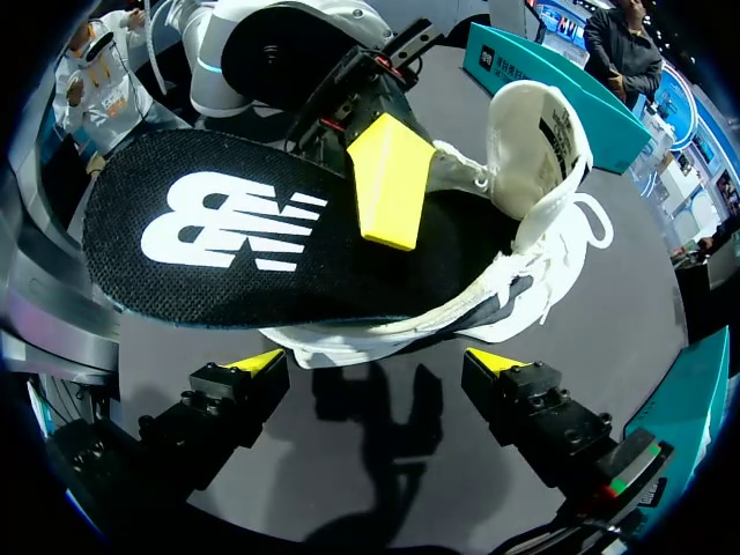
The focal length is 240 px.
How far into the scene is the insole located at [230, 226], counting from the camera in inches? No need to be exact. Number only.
2
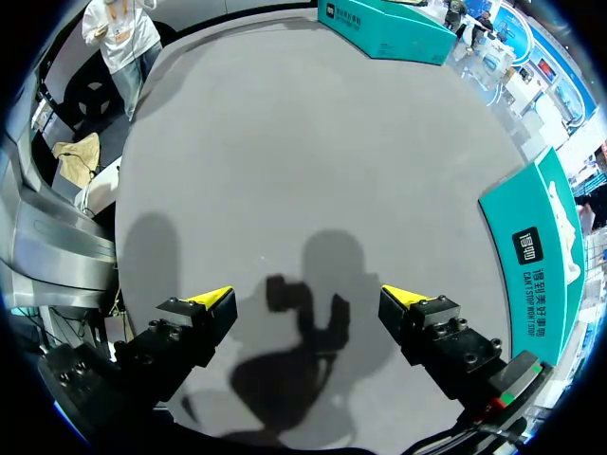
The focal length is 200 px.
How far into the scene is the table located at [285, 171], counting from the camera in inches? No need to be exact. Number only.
10
